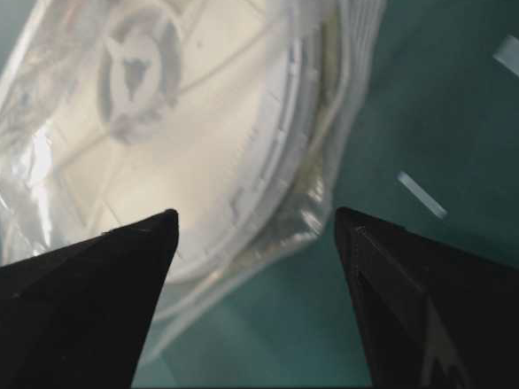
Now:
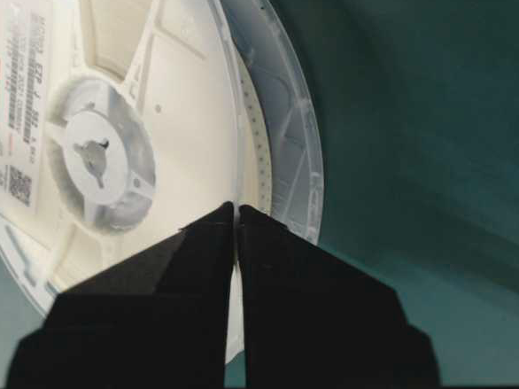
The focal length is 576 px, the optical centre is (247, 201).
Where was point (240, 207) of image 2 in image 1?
moved
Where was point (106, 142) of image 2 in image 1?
moved
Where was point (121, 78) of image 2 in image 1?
moved
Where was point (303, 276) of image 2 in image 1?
on the gripper
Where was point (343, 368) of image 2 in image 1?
on the gripper
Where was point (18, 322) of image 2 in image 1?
out of view
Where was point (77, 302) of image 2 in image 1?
on the gripper
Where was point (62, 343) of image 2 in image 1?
on the gripper
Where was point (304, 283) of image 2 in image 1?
on the gripper
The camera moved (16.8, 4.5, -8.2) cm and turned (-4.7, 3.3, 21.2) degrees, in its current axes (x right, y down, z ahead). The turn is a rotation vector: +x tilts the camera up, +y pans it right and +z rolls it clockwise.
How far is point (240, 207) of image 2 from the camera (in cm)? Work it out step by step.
Same point in image 1: it moved, so can't triangulate
Depth by eye ≈ 15.3 cm
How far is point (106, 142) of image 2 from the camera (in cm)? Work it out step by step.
Same point in image 1: it moved, so can't triangulate
Depth by eye ≈ 20.9 cm
